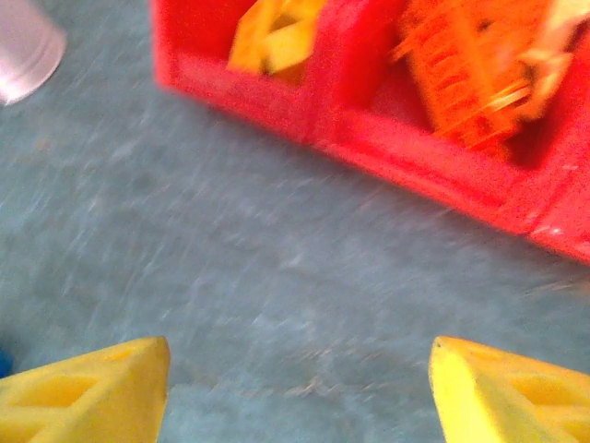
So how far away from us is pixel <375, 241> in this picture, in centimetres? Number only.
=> 21.0
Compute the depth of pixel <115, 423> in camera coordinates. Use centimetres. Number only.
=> 6.7
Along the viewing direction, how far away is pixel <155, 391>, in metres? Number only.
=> 0.084
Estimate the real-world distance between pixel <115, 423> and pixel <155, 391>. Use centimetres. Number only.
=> 1.7
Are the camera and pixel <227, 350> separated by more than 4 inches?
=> Yes.
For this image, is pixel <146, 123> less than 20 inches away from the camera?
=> Yes.
